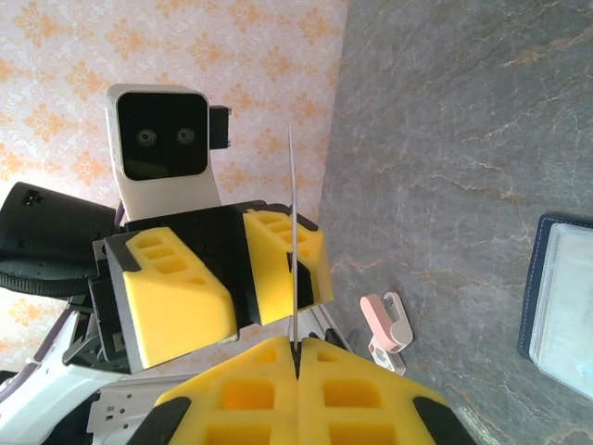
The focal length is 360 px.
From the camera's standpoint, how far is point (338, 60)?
2.133 feet

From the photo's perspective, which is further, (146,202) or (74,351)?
(74,351)

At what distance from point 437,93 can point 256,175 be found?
39.0cm

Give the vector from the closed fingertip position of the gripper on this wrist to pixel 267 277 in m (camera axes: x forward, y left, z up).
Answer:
(0.072, 0.015, 0.009)

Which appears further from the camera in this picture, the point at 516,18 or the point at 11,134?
the point at 11,134

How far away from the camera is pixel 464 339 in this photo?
31.7 cm

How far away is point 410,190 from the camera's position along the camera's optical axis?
1.323 feet

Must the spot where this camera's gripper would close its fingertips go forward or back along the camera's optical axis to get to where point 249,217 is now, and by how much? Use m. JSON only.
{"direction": "forward", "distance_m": 0.079}

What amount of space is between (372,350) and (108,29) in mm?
608

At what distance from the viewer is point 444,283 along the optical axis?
345 millimetres

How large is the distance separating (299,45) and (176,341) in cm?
61.9

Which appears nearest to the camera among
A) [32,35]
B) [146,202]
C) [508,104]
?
[146,202]

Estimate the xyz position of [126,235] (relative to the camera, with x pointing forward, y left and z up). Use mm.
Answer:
(143, 69, -7)

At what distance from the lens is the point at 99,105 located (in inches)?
22.91

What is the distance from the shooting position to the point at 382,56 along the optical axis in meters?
0.468

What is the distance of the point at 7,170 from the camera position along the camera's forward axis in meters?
0.568

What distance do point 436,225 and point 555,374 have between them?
0.535 feet

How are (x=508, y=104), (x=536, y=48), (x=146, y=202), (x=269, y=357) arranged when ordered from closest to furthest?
(x=269, y=357)
(x=146, y=202)
(x=536, y=48)
(x=508, y=104)

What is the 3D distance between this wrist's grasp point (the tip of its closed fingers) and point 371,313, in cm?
32.9

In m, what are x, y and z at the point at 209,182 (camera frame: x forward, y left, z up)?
(0.193, 0.048, 0.020)

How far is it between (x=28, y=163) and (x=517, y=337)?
2.278 feet

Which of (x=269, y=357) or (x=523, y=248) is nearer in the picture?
(x=269, y=357)

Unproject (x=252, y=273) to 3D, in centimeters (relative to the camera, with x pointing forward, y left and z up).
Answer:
(18.0, 2.4, -2.7)

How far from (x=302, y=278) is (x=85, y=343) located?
0.223 metres

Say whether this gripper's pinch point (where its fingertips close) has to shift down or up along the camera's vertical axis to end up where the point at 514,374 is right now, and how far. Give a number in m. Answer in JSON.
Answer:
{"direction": "down", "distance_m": 0.080}

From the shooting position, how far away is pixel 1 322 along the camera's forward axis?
56.5 cm

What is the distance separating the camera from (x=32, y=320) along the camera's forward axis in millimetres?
577
